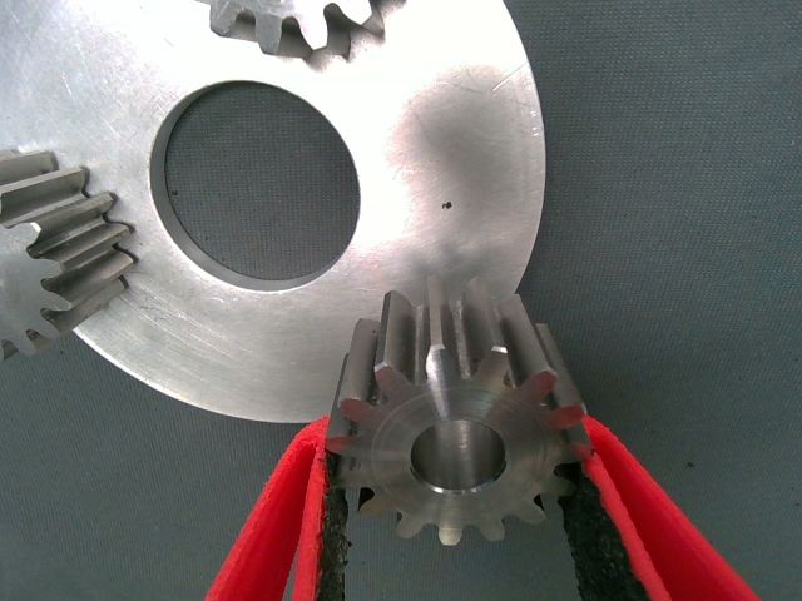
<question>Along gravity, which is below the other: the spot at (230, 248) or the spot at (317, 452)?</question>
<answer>the spot at (230, 248)</answer>
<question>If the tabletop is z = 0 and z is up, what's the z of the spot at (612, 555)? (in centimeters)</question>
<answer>7 centimeters</answer>
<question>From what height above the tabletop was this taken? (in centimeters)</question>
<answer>12 centimeters</answer>
